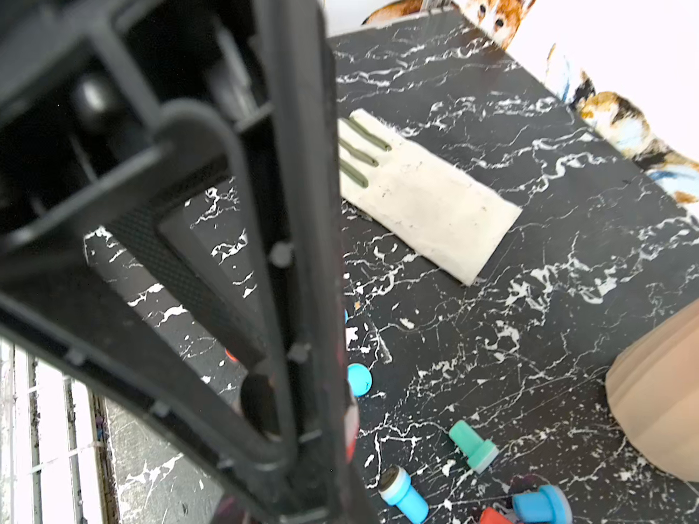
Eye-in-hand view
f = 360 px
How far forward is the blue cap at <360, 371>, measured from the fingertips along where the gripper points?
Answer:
19.6 centimetres
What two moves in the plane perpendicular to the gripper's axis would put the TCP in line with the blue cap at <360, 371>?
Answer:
Right 5.4 centimetres; down 15.1 centimetres
